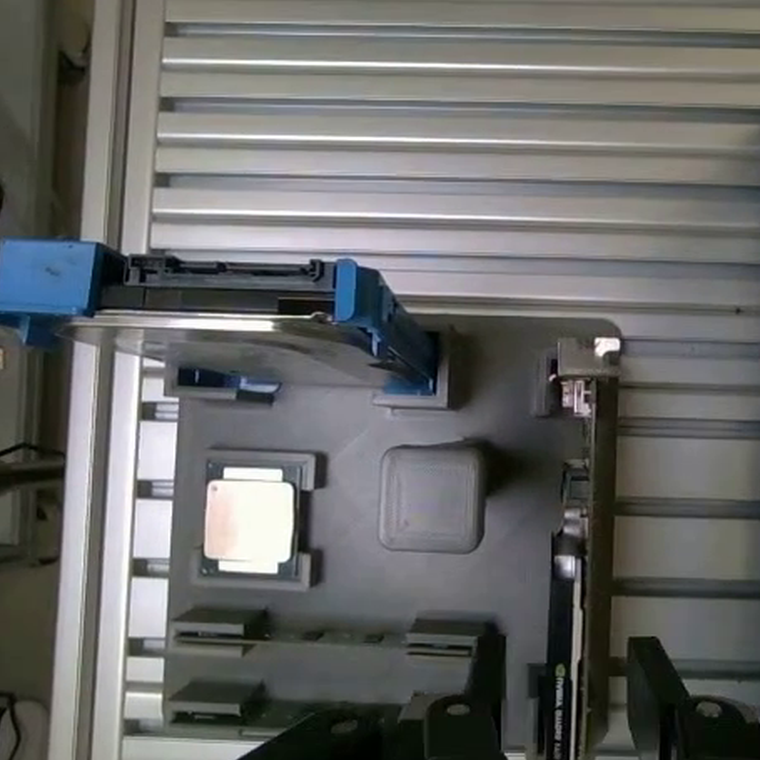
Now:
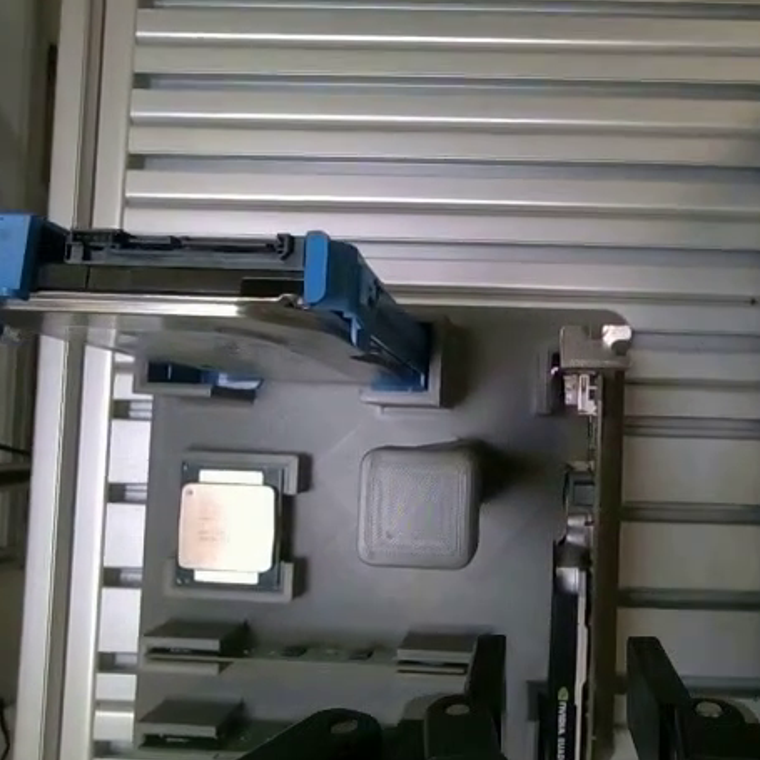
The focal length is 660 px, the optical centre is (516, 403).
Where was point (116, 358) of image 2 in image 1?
[144, 363]
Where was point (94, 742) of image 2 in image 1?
[124, 721]
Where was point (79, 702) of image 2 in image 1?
[110, 684]
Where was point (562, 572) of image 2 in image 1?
[559, 560]
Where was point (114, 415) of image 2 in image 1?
[142, 416]
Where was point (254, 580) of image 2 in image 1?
[274, 570]
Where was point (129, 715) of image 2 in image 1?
[157, 696]
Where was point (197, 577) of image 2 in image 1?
[221, 567]
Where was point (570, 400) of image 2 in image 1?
[567, 403]
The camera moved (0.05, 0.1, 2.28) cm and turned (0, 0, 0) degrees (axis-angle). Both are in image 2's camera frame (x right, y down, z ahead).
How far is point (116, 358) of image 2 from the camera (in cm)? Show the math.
In image 1: (144, 363)
Lens distortion: small
Corrected for the turn = (144, 363) rotated by (0, 0, 0) degrees = (144, 363)
Shift in x = 144 - 116 = 28 px
Pixels from centre = 144 - 516 = -372 px
Depth = (focal length × move right - pixels from centre × move ahead) / shift = (660 × 0.05 - (-372) × 2.28) / 28 = (33 - (-848.16)) / 28 = 881.16 / 28 = 31.5 cm
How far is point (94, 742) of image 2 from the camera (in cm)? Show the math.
In image 1: (124, 721)
Lens distortion: small
Corrected for the turn = (124, 721) rotated by (0, 0, 0) degrees = (124, 721)
Shift in x = 124 - 94 = 30 px
Pixels from centre = 124 - 516 = -392 px
Depth = (focal length × move right - pixels from centre × move ahead) / shift = (660 × 0.05 - (-392) × 2.28) / 30 = (33 - (-893.76)) / 30 = 926.76 / 30 = 30.9 cm
